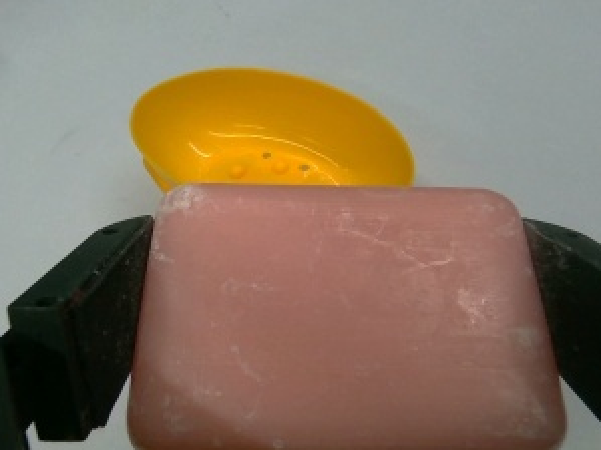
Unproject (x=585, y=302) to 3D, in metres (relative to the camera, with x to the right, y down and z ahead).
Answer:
(0.049, 0.013, 0.075)

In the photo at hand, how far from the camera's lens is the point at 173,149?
205 millimetres

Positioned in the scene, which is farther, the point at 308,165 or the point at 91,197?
the point at 91,197

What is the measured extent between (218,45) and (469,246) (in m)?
0.276

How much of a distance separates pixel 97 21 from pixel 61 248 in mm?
208

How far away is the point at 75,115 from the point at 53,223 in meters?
0.085

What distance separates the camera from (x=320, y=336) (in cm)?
7.4

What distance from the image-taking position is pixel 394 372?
0.072 m

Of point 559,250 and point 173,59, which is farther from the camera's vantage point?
point 173,59

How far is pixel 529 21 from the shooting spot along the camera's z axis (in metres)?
0.299

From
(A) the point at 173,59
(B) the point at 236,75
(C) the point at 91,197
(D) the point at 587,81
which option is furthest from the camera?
(A) the point at 173,59

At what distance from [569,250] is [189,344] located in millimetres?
70

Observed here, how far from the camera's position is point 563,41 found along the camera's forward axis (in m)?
0.286

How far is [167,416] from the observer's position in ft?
0.228

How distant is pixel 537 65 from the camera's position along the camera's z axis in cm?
27.4

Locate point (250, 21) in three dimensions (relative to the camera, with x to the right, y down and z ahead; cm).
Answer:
(-3.7, -15.0, 32.0)

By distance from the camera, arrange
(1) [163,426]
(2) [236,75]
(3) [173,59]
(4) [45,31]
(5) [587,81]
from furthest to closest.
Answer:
(4) [45,31] > (3) [173,59] > (5) [587,81] > (2) [236,75] > (1) [163,426]

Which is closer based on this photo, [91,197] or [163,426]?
[163,426]

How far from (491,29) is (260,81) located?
0.187 metres

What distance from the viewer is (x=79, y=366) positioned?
0.216ft

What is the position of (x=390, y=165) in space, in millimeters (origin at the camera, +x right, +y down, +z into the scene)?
(37, -24, 178)

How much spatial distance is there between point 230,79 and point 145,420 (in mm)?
170

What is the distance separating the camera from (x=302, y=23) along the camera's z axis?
0.314 metres
